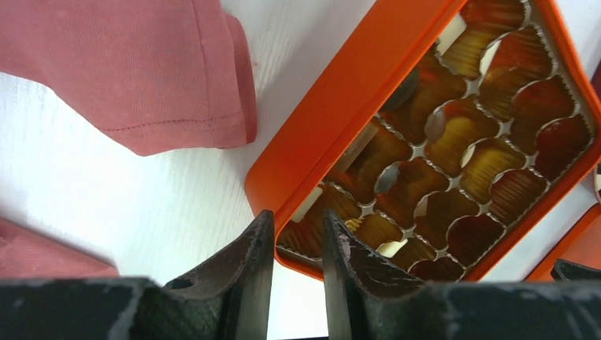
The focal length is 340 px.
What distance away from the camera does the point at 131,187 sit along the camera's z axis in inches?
7.50

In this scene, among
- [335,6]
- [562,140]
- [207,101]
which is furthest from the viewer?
[562,140]

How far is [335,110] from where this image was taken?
169 millimetres

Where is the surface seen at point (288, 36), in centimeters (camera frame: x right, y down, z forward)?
(-0.6, -7.1, 18.1)

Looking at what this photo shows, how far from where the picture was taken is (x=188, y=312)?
45 millimetres

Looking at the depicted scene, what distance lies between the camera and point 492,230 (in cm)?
25.5

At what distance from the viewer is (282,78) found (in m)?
0.191

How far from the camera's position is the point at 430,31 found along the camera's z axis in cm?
14.6

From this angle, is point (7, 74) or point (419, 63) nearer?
point (7, 74)

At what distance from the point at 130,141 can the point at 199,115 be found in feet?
0.116

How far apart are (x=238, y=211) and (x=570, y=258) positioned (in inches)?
17.16

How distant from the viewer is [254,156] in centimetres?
20.8

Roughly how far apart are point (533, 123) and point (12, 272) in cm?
33.1

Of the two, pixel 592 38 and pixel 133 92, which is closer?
pixel 133 92

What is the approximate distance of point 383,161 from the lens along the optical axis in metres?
0.197

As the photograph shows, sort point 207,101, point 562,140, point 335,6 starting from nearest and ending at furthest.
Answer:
point 207,101 < point 335,6 < point 562,140

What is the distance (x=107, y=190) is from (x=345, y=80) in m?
0.142

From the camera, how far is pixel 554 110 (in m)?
0.217

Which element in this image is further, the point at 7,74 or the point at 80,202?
the point at 80,202

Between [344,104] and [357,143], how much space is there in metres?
0.043

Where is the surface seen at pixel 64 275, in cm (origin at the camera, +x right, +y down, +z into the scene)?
(-13.7, 6.1, 19.5)

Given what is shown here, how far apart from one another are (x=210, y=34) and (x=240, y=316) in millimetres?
115

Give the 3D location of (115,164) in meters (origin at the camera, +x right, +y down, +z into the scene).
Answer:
(-0.099, -0.003, 0.182)
